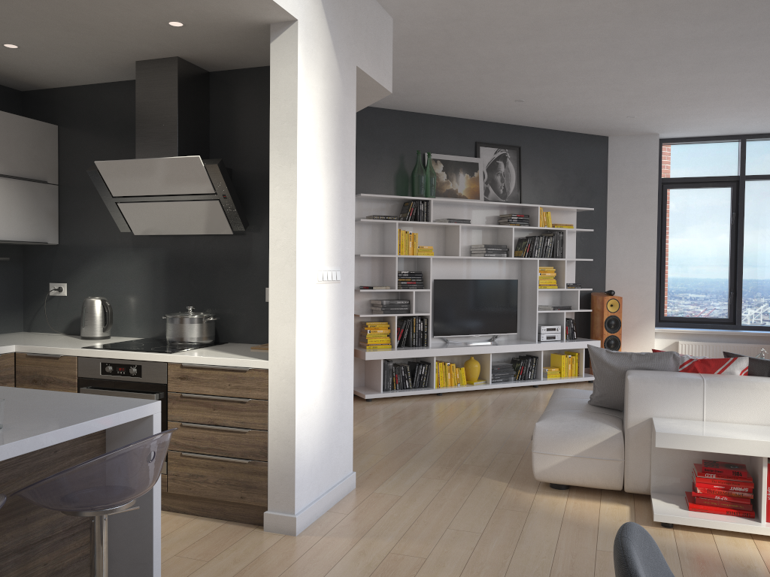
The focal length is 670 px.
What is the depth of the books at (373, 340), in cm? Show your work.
Edge pixels: (359, 340), (390, 339)
Actual size ≈ 31.7 cm
Size in pixels = √((390 - 359)² + (340 - 339)²) = 31 px
Depth = focal length · actual size / size in pixels = 670 · 31.7 / 31 = 685.1 cm
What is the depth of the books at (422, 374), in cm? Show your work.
Edge pixels: (424, 361), (419, 388)
Actual size ≈ 28.4 cm
Size in pixels = √((424 - 419)² + (388 - 361)²) = 27 px
Depth = focal length · actual size / size in pixels = 670 · 28.4 / 27 = 704.7 cm
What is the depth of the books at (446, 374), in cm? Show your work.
Edge pixels: (446, 361), (447, 387)
Actual size ≈ 27.2 cm
Size in pixels = √((447 - 446)² + (387 - 361)²) = 26 px
Depth = focal length · actual size / size in pixels = 670 · 27.2 / 26 = 700.9 cm
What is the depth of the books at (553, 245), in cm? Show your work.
Edge pixels: (553, 231), (553, 257)
Actual size ≈ 31.0 cm
Size in pixels = 257 - 231 = 26 px
Depth = focal length · actual size / size in pixels = 670 · 31.0 / 26 = 798.8 cm
